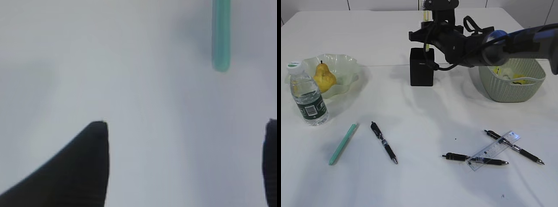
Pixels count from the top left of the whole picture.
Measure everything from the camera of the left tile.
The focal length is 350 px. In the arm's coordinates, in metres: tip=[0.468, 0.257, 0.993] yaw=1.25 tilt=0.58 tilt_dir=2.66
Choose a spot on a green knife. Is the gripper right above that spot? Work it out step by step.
Green knife: pixel (222, 11)
Spot straight below the gripper: (158, 134)
Offset right in the image ~ 0.061 m
Offset up in the image ~ 0.120 m
Image right, in the arm's axes = (cos(yaw), sin(yaw)) = (cos(1.25), sin(1.25)) = (0.315, 0.949)
Image up, in the arm's axes = (-sin(yaw), cos(yaw)) = (-0.949, 0.315)
Move = offset right * image right + offset up * image up = 0.061 * (0.315, 0.949) + 0.120 * (-0.949, 0.315) = (-0.095, 0.096) m
New position = tip + move = (0.468, 0.257) + (-0.095, 0.096) = (0.373, 0.353) m
Length of the move = sqrt((-0.095)**2 + 0.096**2) = 0.135 m
Lined up (within 0.02 m)? 0.135 >= 0.02, so no
